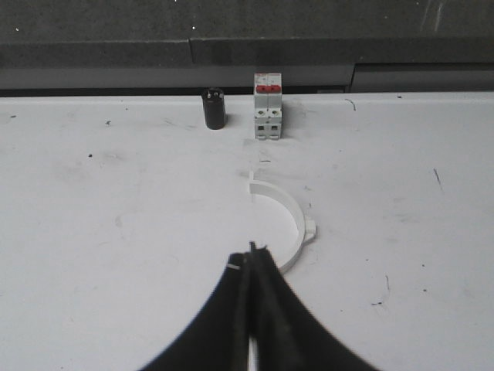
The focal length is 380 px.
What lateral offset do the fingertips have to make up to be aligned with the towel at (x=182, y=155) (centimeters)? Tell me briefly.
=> I can't see the towel here.
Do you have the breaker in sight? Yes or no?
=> yes
